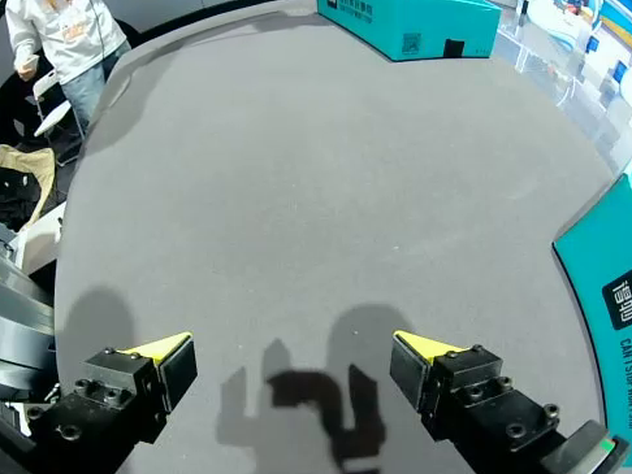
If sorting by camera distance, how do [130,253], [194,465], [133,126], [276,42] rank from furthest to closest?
[276,42]
[133,126]
[130,253]
[194,465]

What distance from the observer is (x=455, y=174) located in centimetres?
29.1

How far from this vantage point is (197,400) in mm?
193

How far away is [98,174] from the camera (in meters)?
0.330

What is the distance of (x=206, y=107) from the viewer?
1.240ft

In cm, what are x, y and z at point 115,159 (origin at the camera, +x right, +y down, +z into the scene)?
(-31.8, -12.7, 34.3)

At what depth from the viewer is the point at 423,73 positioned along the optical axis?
1.309ft

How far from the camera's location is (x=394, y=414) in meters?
0.184

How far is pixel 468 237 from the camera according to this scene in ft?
0.834

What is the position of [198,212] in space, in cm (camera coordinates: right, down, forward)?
(-12.9, -2.8, 28.3)

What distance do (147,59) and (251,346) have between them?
0.783m

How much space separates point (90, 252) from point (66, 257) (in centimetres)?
5.4

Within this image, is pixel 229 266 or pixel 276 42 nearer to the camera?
pixel 229 266

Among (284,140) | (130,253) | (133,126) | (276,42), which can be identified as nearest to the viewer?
(130,253)

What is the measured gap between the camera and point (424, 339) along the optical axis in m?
0.103

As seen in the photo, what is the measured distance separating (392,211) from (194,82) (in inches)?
16.96

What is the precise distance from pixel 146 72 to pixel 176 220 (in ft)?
1.671

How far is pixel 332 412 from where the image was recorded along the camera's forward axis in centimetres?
18.9

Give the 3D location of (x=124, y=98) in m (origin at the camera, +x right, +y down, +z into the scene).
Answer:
(-0.412, -0.310, 0.439)

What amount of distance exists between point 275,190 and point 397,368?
227 millimetres

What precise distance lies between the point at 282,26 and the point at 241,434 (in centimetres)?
77.4

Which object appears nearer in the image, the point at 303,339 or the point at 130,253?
the point at 303,339

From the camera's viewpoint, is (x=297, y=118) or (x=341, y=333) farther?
(x=297, y=118)
